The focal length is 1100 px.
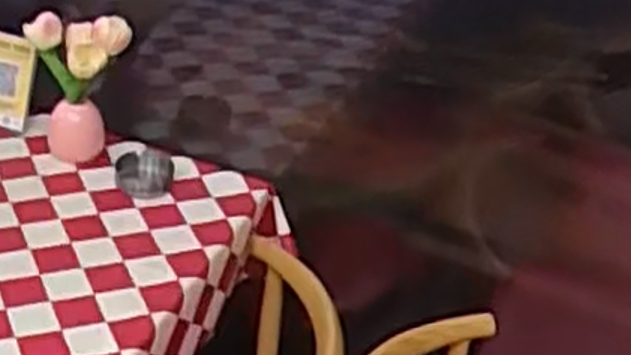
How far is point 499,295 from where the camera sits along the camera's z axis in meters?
1.595

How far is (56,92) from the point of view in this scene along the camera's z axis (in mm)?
1392

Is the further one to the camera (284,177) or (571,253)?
(571,253)

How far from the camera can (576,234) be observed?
180.4cm

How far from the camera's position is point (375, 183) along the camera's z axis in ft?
5.313

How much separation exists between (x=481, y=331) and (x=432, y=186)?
26.6 centimetres

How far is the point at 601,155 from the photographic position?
1.690m

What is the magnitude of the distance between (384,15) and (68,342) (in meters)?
0.896

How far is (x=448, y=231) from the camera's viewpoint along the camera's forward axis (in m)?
1.599

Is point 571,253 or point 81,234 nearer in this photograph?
point 81,234

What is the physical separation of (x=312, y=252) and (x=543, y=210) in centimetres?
37.2

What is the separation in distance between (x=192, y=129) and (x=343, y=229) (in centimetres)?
26.5

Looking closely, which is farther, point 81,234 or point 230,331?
point 230,331

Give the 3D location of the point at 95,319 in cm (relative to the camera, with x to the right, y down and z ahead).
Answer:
(-24.7, 15.9, 121.3)

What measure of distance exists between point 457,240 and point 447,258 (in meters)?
0.030

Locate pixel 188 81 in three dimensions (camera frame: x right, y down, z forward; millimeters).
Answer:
(-184, -138, 1592)

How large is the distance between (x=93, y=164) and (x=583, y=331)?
74.7cm

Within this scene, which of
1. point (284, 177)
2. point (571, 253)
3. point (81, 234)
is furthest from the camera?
point (571, 253)

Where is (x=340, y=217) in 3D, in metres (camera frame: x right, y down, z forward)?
(0.036, 0.059, 1.612)

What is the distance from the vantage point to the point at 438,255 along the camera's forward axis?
161.6cm

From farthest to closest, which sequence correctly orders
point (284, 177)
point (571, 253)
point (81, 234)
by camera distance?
point (571, 253) > point (284, 177) > point (81, 234)

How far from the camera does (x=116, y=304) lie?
1232mm

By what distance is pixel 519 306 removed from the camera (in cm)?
161.3
